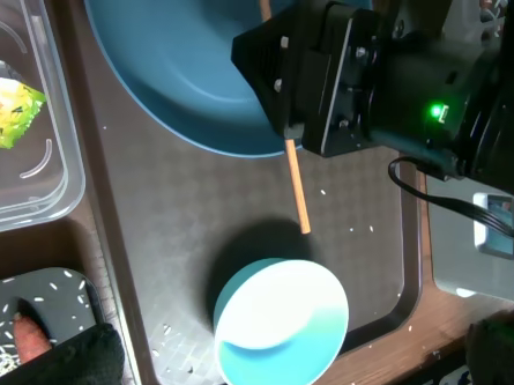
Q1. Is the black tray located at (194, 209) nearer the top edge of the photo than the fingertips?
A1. yes

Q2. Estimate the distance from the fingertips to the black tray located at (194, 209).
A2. 8.8 inches

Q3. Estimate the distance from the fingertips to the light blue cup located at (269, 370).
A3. 10.3 inches

